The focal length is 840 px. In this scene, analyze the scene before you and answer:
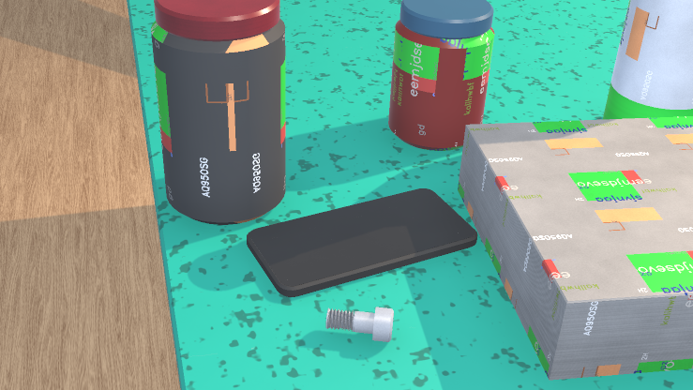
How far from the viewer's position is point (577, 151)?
0.552 meters

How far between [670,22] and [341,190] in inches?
10.59

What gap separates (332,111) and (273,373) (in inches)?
12.30

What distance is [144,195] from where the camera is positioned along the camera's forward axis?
189.6 cm

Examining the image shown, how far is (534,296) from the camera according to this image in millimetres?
463

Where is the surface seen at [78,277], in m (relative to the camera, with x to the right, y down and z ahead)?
(-0.527, 0.161, 1.640)

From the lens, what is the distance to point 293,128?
680 millimetres

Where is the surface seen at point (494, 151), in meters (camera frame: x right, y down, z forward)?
(0.097, -0.028, 0.548)

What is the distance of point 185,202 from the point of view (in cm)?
55.2

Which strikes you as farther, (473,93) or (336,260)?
(473,93)

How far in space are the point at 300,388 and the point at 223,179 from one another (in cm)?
15.8

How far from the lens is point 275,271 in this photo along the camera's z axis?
0.507m

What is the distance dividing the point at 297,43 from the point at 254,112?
329mm

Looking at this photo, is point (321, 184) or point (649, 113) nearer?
point (321, 184)

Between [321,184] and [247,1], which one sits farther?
[321,184]

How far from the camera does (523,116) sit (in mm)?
713

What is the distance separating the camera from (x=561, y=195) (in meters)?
0.505

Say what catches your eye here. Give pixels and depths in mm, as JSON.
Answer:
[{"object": "phone", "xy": [358, 241], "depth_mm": 537}, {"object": "jar", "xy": [220, 97], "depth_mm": 504}, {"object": "bolt", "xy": [364, 322], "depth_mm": 463}]
